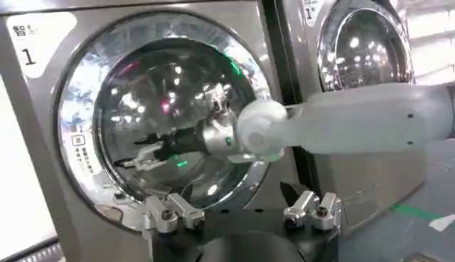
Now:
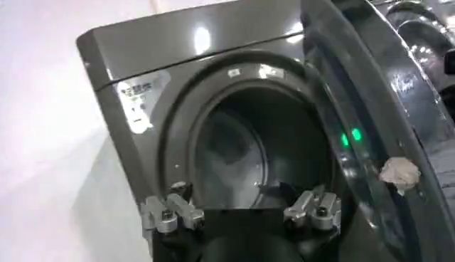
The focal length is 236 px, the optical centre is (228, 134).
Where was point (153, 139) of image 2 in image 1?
[50, 86]
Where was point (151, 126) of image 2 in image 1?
[49, 72]
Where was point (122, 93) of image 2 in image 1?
[13, 30]
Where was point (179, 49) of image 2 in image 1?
out of view
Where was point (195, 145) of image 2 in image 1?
[99, 100]
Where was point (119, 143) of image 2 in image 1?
[10, 85]
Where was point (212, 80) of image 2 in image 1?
[127, 33]
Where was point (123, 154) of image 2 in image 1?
[14, 97]
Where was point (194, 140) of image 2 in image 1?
[98, 94]
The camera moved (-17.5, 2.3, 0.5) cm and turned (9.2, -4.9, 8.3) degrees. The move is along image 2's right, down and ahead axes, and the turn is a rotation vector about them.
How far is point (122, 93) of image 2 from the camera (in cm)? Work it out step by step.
Match in image 1: (13, 30)
Lens distortion: small
Without the rotation = (13, 30) rotated by (-9.2, 4.9, -8.3) degrees = (47, 104)
Shift in x = 47 - 122 = -75 px
Pixels from centre = 47 - 228 = -181 px
Depth = (focal length * move right - pixels from centre * move ahead) / shift = (236 * (-17.5) - (-181) * 0.5) / (-75) = (-4130 - (-90.5)) / (-75) = -4039.5 / (-75) = 53.9 cm
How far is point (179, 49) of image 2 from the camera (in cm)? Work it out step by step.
Match in image 1: out of view, so can't triangulate
Depth ~ 58.6 cm
